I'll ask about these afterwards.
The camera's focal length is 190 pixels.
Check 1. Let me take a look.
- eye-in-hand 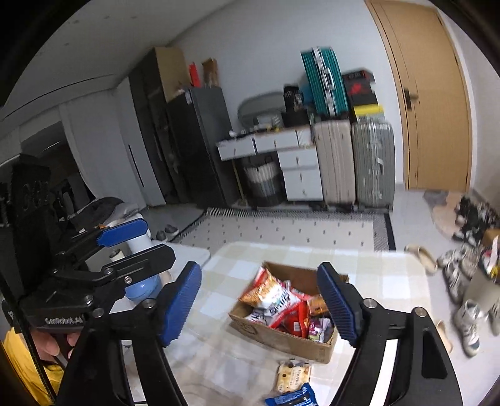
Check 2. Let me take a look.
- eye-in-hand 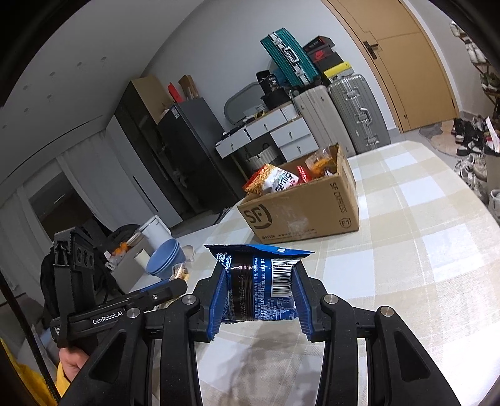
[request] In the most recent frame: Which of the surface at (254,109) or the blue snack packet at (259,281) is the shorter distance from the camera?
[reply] The blue snack packet at (259,281), I think.
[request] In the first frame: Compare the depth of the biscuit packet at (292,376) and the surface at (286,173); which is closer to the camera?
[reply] The closer one is the biscuit packet at (292,376).
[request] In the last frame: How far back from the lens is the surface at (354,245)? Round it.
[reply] It's about 0.3m away.
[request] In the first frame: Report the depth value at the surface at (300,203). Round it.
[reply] The camera is 2.1m from the surface at (300,203).
